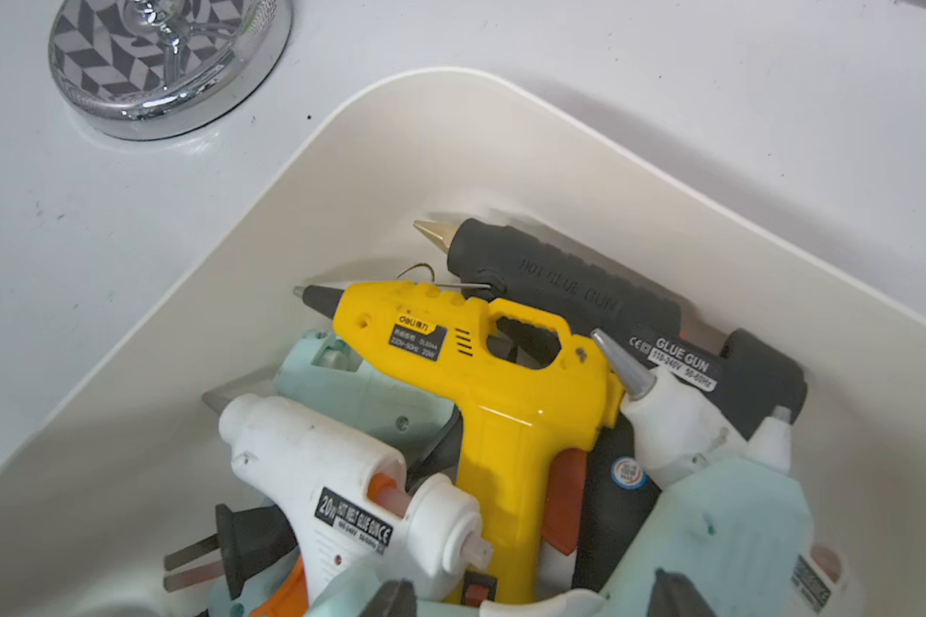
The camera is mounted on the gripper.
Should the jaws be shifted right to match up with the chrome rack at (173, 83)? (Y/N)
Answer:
N
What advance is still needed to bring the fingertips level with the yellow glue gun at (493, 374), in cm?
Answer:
About 8.1 centimeters.
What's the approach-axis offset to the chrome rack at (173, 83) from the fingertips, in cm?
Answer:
Around 25.5 centimeters forward.
